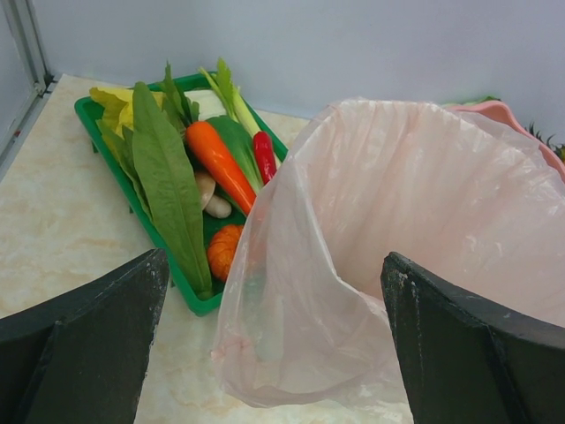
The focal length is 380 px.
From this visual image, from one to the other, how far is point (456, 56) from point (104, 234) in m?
0.635

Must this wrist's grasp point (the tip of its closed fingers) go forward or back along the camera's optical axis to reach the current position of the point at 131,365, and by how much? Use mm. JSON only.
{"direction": "back", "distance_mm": 36}

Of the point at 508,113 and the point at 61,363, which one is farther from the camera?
the point at 508,113

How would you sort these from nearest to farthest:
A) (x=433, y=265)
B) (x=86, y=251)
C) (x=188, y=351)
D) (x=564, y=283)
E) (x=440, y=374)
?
(x=440, y=374), (x=564, y=283), (x=433, y=265), (x=188, y=351), (x=86, y=251)

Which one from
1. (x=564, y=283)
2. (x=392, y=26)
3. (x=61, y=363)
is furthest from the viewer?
(x=392, y=26)

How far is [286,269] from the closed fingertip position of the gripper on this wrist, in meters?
0.119

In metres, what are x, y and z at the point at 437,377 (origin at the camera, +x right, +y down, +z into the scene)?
(0.040, 0.042, 0.098)

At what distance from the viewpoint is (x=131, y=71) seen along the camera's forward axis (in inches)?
26.23

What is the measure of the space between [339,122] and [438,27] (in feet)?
1.479

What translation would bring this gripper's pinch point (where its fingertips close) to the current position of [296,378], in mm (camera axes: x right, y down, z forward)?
(14, 92, 105)

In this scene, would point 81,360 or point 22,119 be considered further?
point 22,119

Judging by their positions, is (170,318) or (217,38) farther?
(217,38)

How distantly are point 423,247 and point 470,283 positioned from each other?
6.2 centimetres

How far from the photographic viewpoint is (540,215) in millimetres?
299

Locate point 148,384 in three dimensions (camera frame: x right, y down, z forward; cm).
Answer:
(-14.4, 18.6, 40.4)

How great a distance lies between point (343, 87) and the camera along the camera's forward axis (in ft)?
2.316

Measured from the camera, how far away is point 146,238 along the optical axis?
1.656ft

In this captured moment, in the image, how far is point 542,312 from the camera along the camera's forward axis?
0.272 metres

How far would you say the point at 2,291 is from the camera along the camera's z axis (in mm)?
420

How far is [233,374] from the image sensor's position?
28.9cm

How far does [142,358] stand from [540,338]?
108mm

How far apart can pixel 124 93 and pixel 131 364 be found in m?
0.476

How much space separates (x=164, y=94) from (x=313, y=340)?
1.388 feet

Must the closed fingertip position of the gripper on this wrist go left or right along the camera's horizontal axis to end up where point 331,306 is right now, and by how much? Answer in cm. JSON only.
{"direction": "right", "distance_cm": 3.2}

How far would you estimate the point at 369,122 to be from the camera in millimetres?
317

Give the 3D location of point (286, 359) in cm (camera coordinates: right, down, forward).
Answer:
(0.3, 10.8, 28.0)

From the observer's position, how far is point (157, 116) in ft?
1.475
